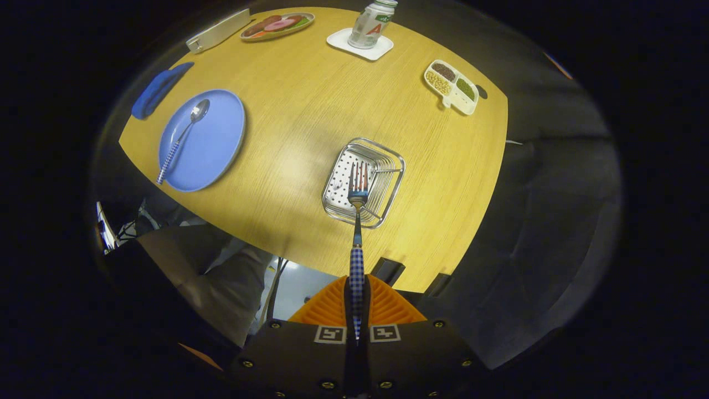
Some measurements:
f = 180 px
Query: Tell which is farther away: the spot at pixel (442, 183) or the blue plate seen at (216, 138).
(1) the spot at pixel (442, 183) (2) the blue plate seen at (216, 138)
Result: 1
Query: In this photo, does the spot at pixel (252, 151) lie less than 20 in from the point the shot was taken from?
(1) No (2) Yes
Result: 2
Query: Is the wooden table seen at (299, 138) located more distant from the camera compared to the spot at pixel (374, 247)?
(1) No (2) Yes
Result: 1
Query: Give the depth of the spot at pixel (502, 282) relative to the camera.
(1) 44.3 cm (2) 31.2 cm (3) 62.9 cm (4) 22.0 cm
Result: 2
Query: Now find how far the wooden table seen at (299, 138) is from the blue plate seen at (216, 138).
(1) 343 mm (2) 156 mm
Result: 2
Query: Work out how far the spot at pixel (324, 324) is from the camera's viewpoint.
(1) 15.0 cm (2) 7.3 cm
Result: 2
